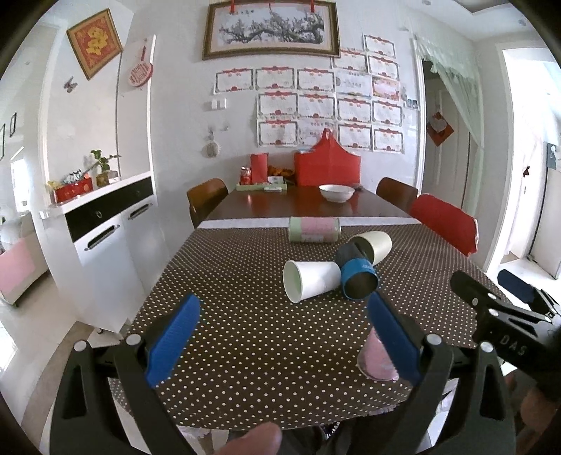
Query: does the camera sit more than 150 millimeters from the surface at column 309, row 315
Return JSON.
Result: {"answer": true}
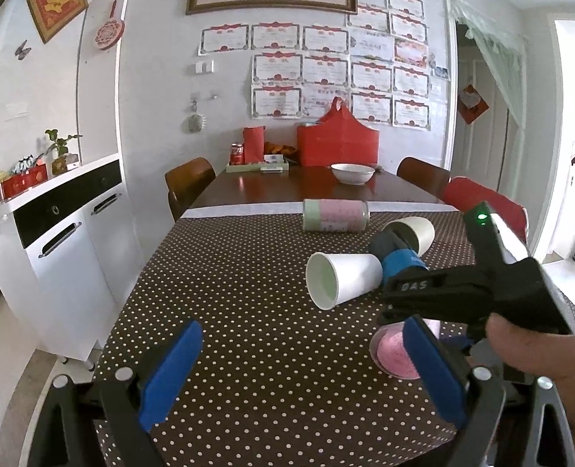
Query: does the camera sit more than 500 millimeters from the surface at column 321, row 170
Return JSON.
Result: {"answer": true}
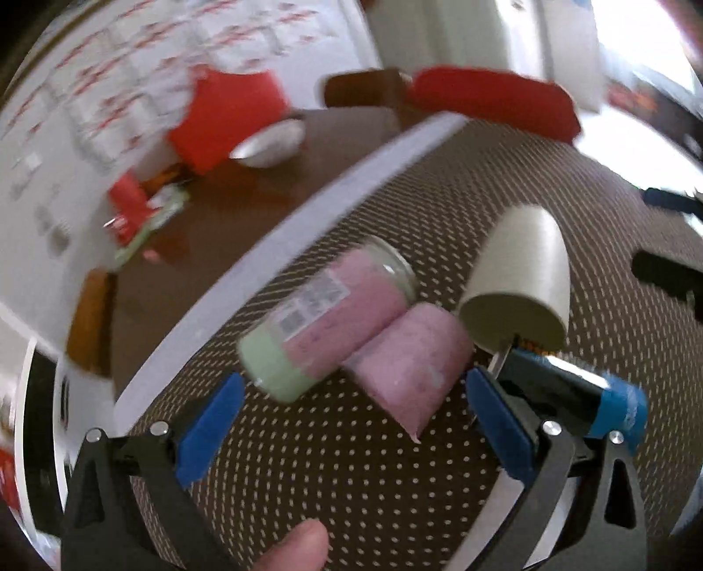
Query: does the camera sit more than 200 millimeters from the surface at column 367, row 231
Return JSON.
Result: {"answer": true}
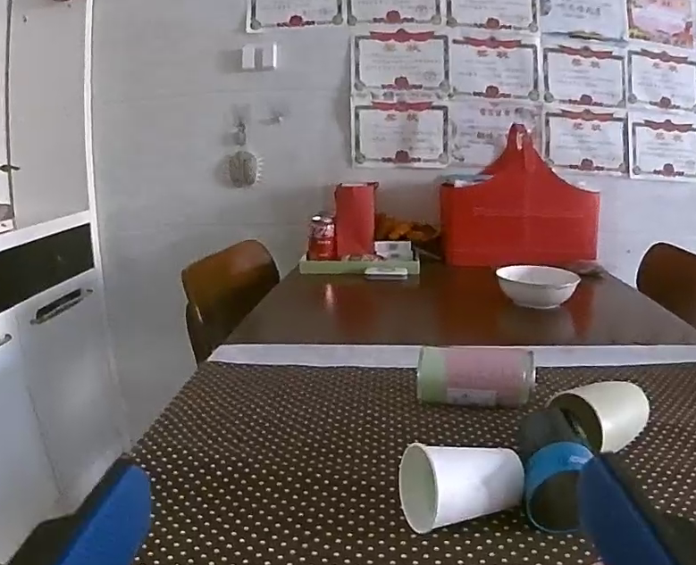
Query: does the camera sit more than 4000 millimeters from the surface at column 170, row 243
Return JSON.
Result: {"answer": false}
